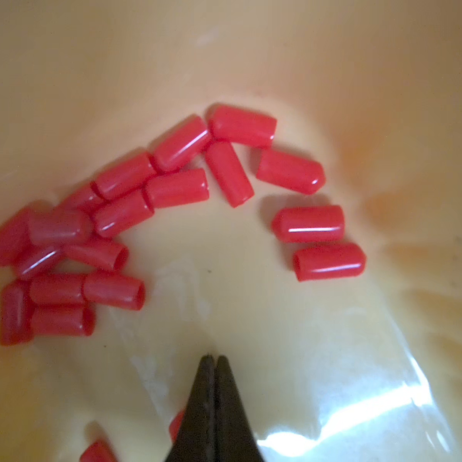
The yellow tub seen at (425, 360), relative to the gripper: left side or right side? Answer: right
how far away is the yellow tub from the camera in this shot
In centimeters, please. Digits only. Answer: 8.8
